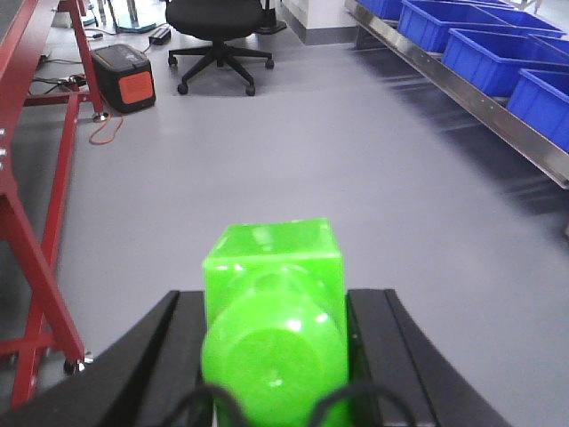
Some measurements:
**Question:** Would the green block at <272, 257> be farther from the viewpoint than pixel <315, 180>?
**Answer:** Nope.

**Question:** Between pixel <340, 28> and pixel <288, 205>, which is further from where the shot was taken?
**Answer:** Pixel <340, 28> is further away.

**Question:** What is the distance between the camera and pixel <204, 296>?
**Answer:** The camera is 0.10 m from pixel <204, 296>.

**Question:** Give the depth of pixel <395, 215> relative to the camera.
**Answer:** Maybe 1.77 m.

